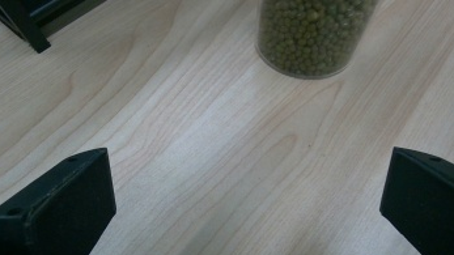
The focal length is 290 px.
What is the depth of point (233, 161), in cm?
10.6
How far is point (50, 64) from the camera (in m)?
0.129
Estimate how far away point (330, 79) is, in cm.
12.4
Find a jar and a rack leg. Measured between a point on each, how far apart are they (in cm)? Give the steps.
Jar: at (314, 35), depth ~ 10.6 cm
Rack leg: at (25, 25), depth ~ 12.4 cm
Difference in the image plane ~ 12.2 cm
Depth difference = 12.4 - 10.6 = 1.8 cm
Straight-line distance = sqrt(difference in the image plane**2 + depth difference**2) = sqrt(12.2**2 + 1.8**2) = 12.3 cm
